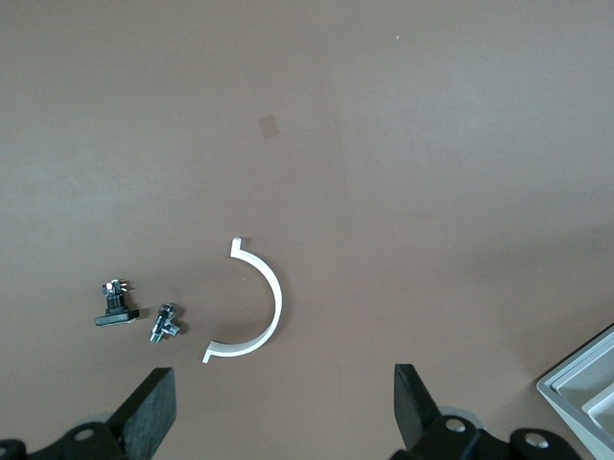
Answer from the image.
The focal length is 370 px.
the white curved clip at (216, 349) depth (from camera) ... 0.556 metres.
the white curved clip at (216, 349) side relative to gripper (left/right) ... Left.
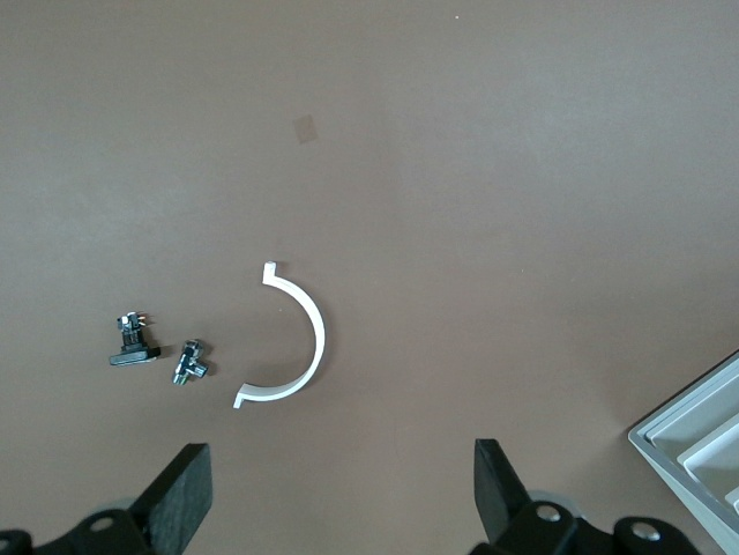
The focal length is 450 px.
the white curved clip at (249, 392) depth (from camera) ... 0.575 metres.
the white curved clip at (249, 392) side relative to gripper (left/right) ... Left.
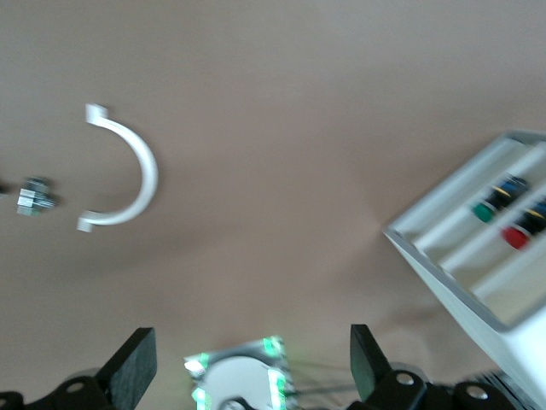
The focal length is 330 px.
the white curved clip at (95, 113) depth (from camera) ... 0.466 metres.
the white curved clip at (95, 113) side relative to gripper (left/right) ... Left.
